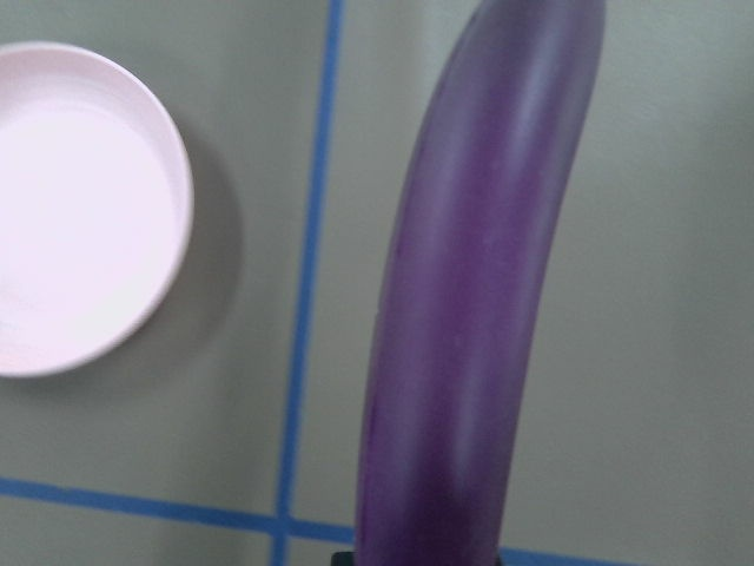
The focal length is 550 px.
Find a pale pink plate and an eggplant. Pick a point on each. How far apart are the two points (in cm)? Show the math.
Pale pink plate: pixel (70, 211), depth ≈ 35.1 cm
Eggplant: pixel (470, 307), depth ≈ 8.2 cm
Difference in the image plane ≈ 21.7 cm
Depth difference = 35.1 - 8.2 = 26.9 cm
Straight-line distance = √(difference in the image plane² + depth difference²) = √(21.7² + 26.9²) = 34.6 cm
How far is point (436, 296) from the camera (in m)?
0.08
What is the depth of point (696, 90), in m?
0.35
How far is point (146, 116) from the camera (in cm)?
34.4
